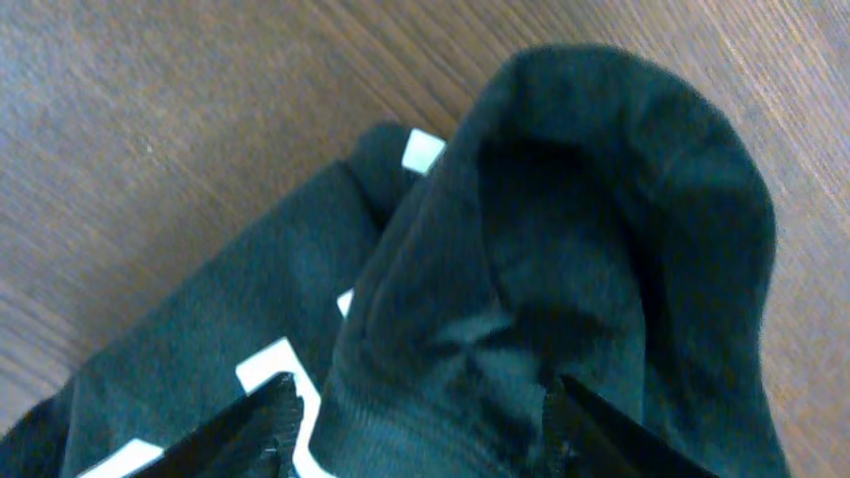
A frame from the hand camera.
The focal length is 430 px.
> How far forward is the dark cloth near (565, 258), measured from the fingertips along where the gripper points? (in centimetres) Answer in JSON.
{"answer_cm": 2.0}
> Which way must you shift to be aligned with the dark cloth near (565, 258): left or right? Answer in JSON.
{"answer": "right"}
